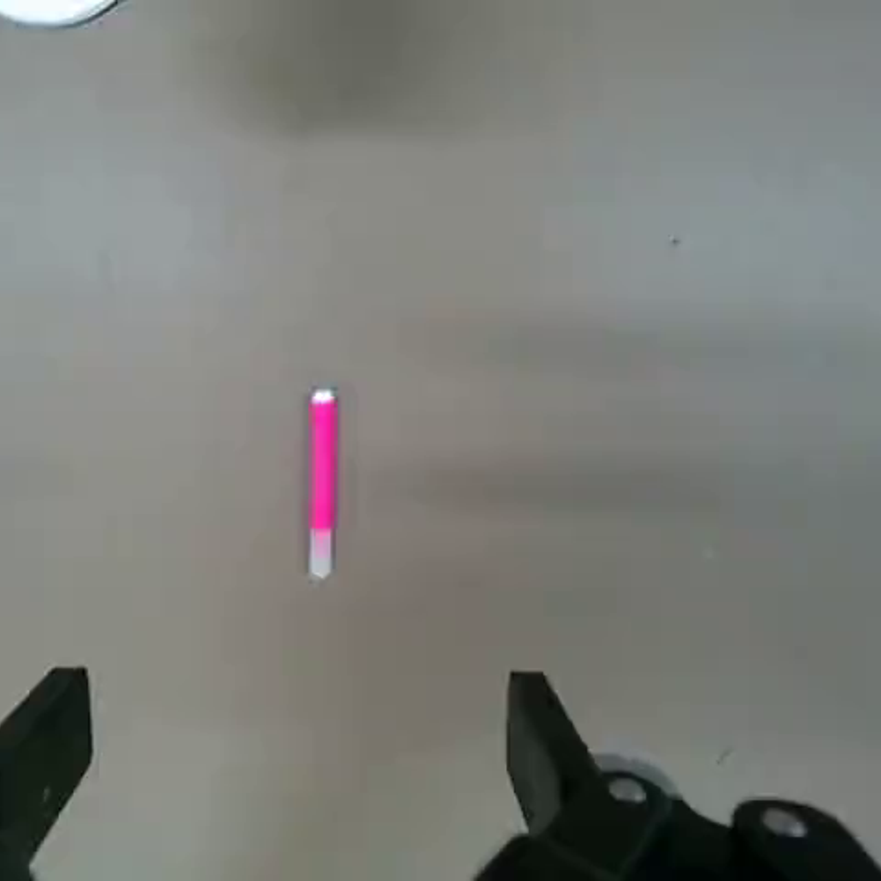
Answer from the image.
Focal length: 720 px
Does the hand's line of travel pass the pink pen at a distance of 1.5 inches or less? True or false?
True
What forward advance puts the fingertips level with the pink pen? In inches, please. Number only.
13.2
